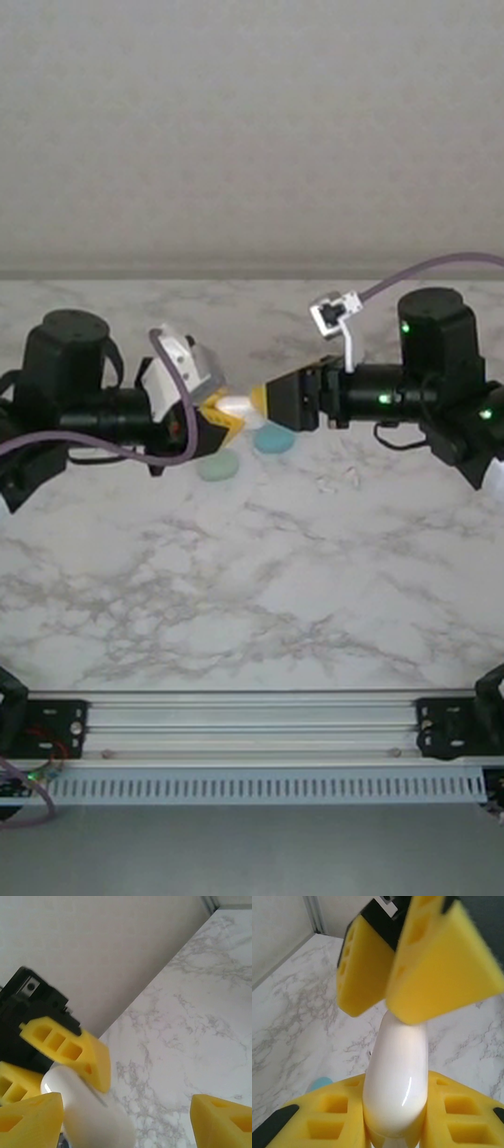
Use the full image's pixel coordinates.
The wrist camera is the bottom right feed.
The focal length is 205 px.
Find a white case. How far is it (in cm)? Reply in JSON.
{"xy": [397, 1064], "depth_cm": 6.4}
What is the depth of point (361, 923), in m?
0.129
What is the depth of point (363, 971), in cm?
13.1
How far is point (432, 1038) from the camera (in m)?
0.476
